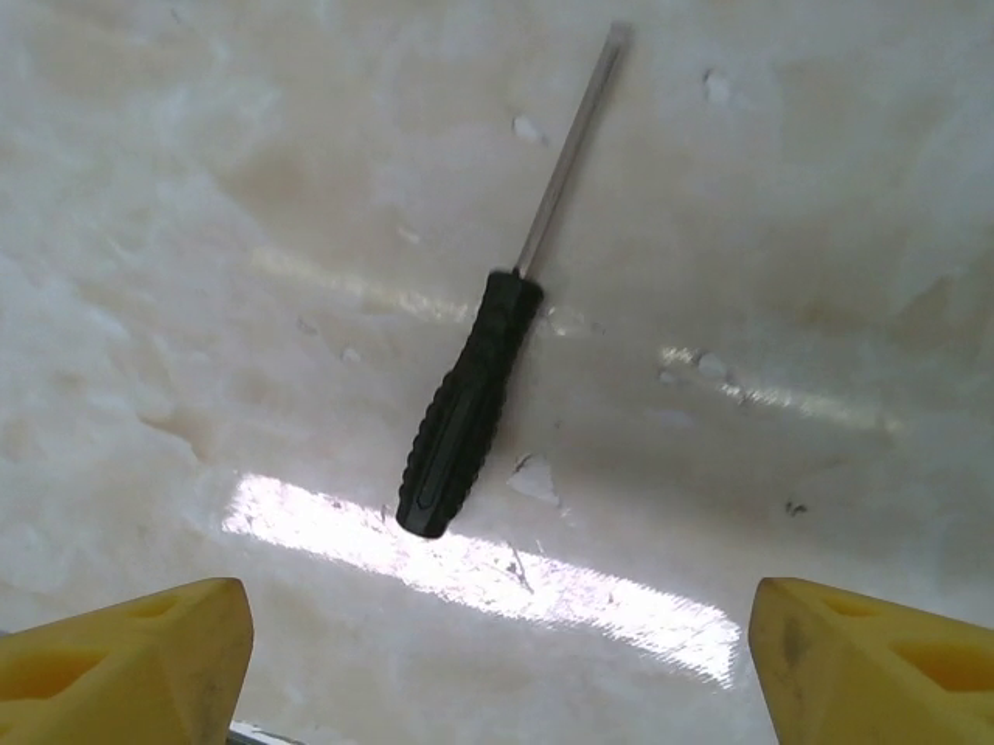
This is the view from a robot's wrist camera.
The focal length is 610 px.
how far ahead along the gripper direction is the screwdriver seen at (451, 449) About 6.9 centimeters along the axis.
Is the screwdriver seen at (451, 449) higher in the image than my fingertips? Yes.
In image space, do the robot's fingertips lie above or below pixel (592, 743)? The robot's fingertips appear above pixel (592, 743) in the picture.
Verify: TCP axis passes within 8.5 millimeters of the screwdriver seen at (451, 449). No.
